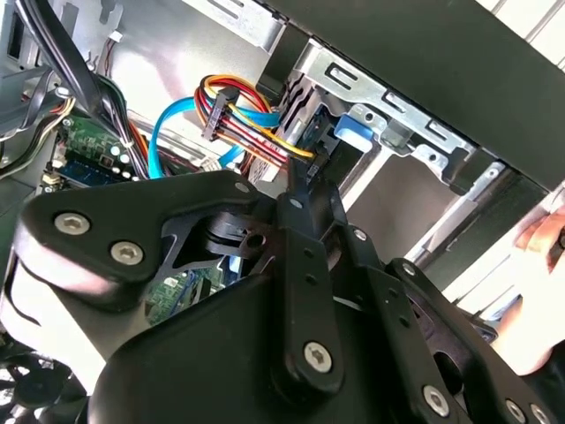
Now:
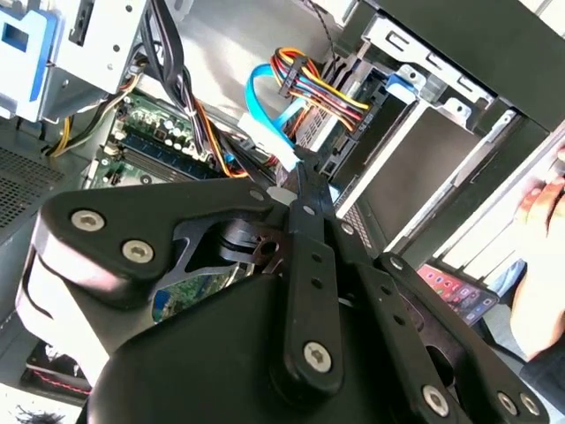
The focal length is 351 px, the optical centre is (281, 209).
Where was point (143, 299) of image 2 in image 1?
on the gripper
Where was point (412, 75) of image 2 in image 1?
[368, 116]
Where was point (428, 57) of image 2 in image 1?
[385, 97]
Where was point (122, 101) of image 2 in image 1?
[60, 124]
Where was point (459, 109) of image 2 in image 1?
[432, 157]
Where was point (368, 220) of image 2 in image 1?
hidden
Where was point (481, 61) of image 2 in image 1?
[456, 103]
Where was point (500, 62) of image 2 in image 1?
[482, 104]
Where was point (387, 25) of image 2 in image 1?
[326, 55]
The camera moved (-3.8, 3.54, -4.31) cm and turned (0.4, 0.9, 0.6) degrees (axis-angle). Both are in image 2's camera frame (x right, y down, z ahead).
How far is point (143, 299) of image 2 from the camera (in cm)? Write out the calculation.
In image 1: it moves with the camera, so can't triangulate
Depth ≈ 7.1 cm
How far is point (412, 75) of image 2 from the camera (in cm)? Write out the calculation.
In image 1: (368, 116)
Lens distortion: small
With the camera's turn undone = (368, 116) rotated by (-0.4, -0.9, -0.6) degrees = (361, 118)
Shift in x = 361 - 412 = -51 px
Pixels from centre = 361 - 281 = 80 px
Depth = (focal length * move right - pixels from centre * move ahead) / shift = (351 * (-3.8) - 80 * (-4.31)) / (-51) = (-1333.8 - (-344.8)) / (-51) = -989 / (-51) = 19.4 cm
